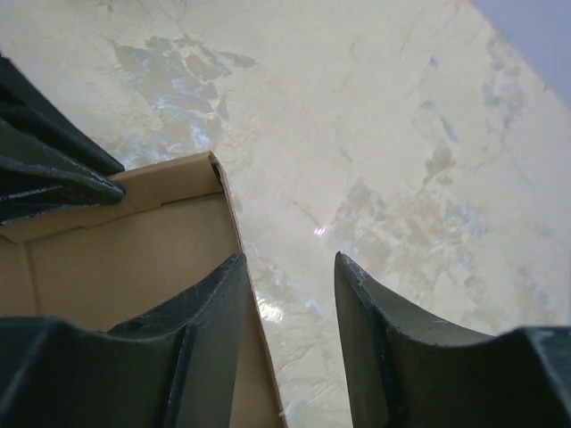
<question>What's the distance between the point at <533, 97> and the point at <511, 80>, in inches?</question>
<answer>2.3 inches</answer>
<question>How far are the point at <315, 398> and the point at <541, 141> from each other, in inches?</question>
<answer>20.9 inches</answer>
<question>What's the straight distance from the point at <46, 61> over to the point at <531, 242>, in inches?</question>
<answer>22.3 inches</answer>
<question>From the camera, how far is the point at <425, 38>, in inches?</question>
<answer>18.0 inches</answer>
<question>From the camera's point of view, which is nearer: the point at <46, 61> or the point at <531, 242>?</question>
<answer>the point at <46, 61></answer>
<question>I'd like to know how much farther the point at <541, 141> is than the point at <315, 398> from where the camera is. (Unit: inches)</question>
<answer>10.5 inches</answer>
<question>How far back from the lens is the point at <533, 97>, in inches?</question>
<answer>22.3 inches</answer>
